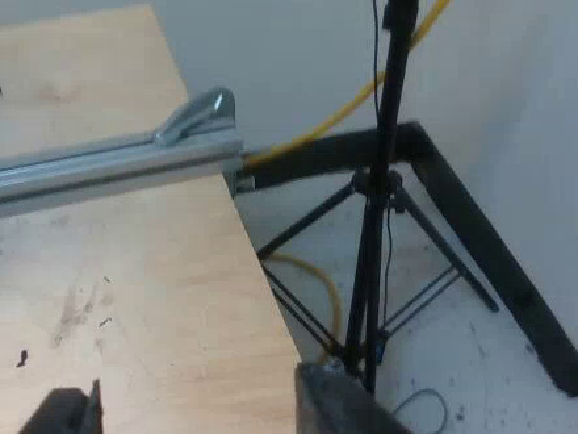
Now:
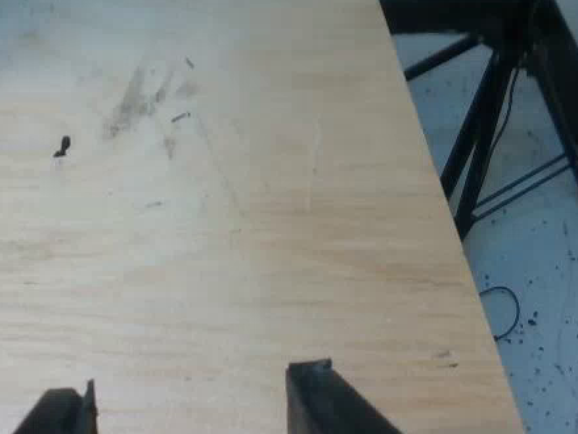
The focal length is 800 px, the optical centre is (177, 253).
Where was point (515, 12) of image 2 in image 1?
[374, 165]
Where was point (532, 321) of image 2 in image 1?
[460, 416]
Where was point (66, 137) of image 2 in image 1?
[24, 351]
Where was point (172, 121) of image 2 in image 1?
[99, 326]
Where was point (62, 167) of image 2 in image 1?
[23, 374]
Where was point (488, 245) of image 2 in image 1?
[408, 353]
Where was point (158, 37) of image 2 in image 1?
[82, 263]
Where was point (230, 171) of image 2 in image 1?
[146, 357]
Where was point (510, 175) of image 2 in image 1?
[415, 287]
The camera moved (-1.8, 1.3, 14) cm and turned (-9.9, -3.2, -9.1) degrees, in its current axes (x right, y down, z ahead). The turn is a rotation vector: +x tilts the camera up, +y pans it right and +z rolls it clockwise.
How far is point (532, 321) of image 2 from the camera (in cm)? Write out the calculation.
Same point in image 1: (460, 416)
Lens distortion: small
Without the rotation = (460, 416) rotated by (9.9, 3.2, 9.1) degrees = (485, 324)
Shift in x = 485 - 532 = -47 px
Pixels from centre = 485 - 177 = 308 px
Depth = (focal length * move right - pixels from centre * move ahead) / shift = (800 * (-1.8) - 308 * 14) / (-47) = (-1440 - 4312) / (-47) = -5752 / (-47) = 122.4 cm
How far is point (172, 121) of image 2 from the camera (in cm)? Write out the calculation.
Same point in image 1: (99, 326)
Lens distortion: small
Without the rotation = (99, 326) rotated by (9.9, 3.2, 9.1) degrees = (144, 178)
Shift in y = 178 - 121 = 57 px
Pixels from centre = 178 - 253 = -75 px
Depth = (focal length * move down - pixels from centre * move ahead) / shift = (800 * 1.3 - (-75) * 14) / 57 = (1040 - (-1050)) / 57 = 2090 / 57 = 36.7 cm
